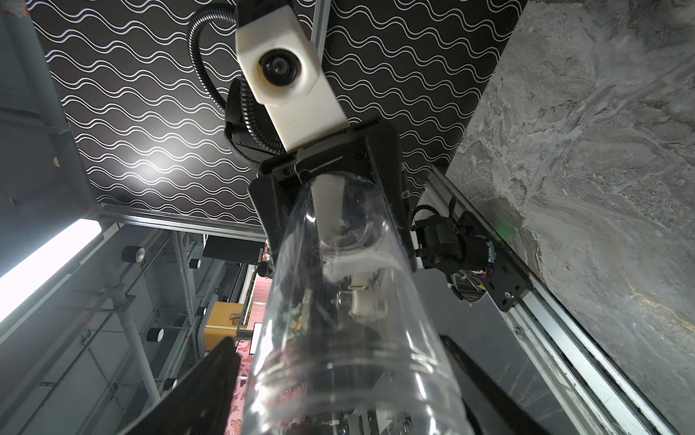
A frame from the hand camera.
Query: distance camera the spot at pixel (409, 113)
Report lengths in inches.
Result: ~24.9 in
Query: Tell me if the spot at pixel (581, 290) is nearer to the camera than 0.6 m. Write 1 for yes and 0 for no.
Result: 1
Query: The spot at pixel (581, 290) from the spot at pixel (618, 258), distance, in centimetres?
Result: ~5.5 cm
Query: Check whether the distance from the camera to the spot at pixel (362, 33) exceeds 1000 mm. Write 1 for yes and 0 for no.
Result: 0
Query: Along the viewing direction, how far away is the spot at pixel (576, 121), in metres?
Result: ~0.352 m
